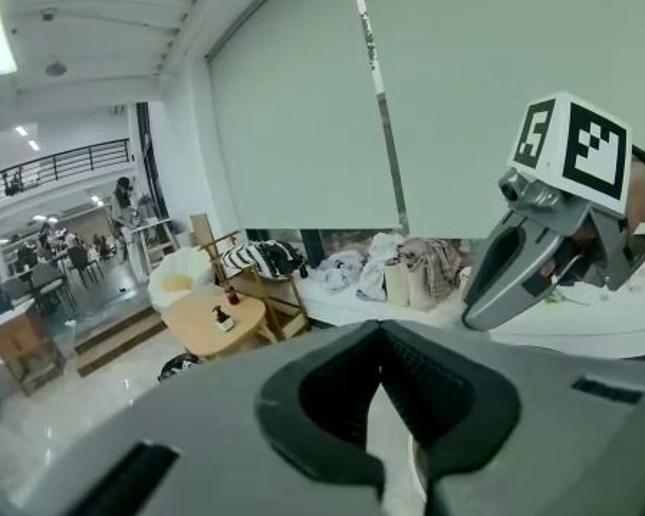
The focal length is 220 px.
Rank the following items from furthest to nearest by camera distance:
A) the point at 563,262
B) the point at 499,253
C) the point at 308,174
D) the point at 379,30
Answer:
1. the point at 308,174
2. the point at 379,30
3. the point at 499,253
4. the point at 563,262

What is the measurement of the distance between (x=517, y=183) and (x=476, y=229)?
91.7 cm

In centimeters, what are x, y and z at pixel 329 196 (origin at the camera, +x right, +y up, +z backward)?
(3.7, 38.0, -131.1)

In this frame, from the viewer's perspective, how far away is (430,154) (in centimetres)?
83.4

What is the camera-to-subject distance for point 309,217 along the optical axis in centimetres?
151.4

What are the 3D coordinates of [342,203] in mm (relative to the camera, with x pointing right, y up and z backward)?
(115, 325, -1268)

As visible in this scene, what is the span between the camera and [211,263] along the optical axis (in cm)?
241.5

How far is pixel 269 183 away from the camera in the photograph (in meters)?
1.65

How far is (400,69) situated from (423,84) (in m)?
0.14

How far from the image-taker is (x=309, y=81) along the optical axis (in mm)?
1035

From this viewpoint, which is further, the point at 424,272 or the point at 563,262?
the point at 424,272

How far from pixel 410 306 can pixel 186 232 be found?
3.15 metres

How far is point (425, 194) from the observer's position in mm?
941

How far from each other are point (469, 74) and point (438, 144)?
0.35 meters

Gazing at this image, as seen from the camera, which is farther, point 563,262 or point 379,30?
point 379,30

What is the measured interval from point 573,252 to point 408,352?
150 mm

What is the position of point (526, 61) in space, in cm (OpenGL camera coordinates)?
(75.9, 74.4, -37.2)

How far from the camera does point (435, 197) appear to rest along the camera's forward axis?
2.997 ft

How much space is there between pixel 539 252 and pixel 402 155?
98.3 cm

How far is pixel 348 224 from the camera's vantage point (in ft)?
4.31

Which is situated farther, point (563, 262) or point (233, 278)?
point (233, 278)

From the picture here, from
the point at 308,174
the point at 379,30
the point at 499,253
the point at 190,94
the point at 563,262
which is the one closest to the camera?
the point at 563,262

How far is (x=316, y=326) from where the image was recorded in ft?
5.76
